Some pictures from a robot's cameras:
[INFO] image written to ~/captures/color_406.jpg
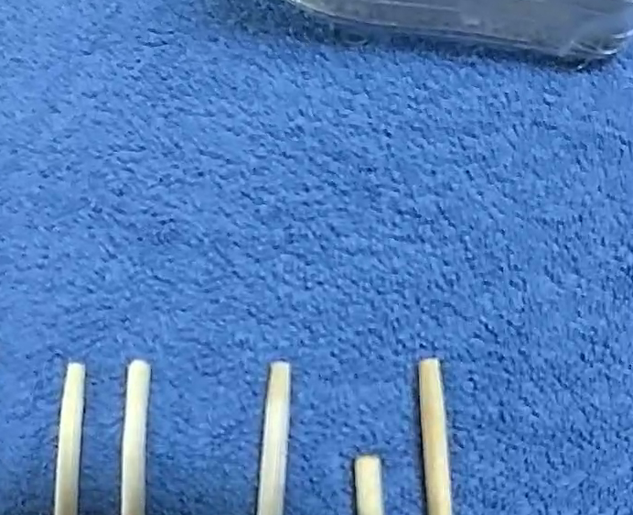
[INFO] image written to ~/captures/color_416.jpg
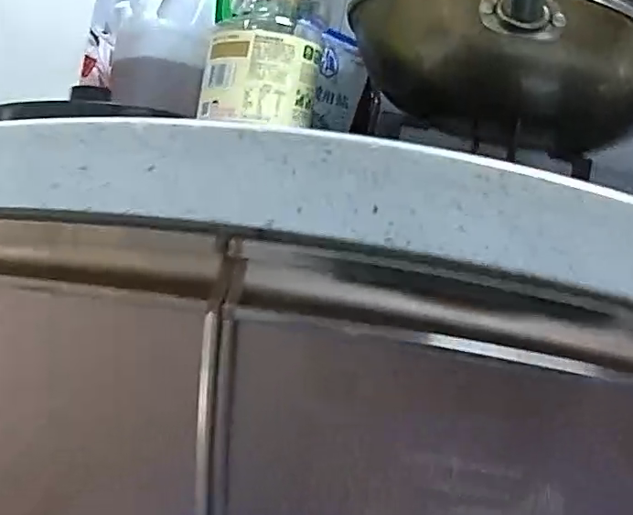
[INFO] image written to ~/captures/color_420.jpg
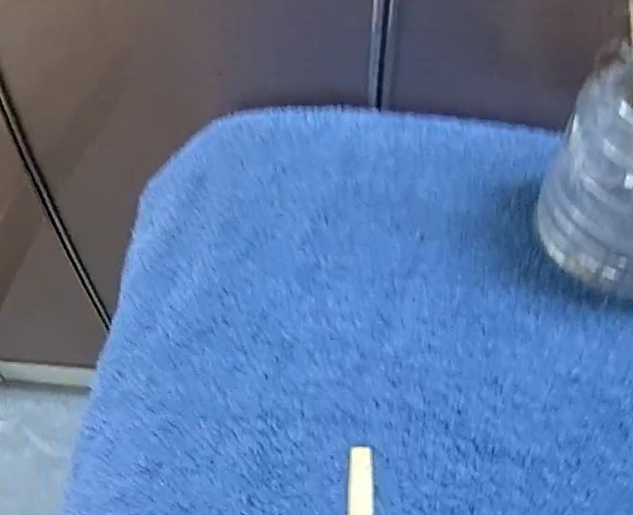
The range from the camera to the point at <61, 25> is 305 mm.
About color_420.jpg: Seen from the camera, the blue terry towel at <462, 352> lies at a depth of 218 mm.
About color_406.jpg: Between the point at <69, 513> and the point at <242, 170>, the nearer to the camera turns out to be the point at <69, 513>.
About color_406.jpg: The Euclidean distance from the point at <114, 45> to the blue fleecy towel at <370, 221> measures 111 mm.
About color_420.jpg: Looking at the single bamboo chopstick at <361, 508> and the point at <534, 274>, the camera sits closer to the single bamboo chopstick at <361, 508>.
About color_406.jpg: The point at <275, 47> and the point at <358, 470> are 135 mm apart.
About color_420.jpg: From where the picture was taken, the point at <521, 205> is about 272 mm away.
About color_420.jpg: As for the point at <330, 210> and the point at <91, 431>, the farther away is the point at <330, 210>.
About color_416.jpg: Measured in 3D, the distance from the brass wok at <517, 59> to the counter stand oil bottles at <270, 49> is 198 mm.
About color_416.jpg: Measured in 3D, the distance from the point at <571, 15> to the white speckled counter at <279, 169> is 279 mm.
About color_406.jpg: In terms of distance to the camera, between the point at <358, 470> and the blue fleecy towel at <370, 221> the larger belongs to the blue fleecy towel at <370, 221>.
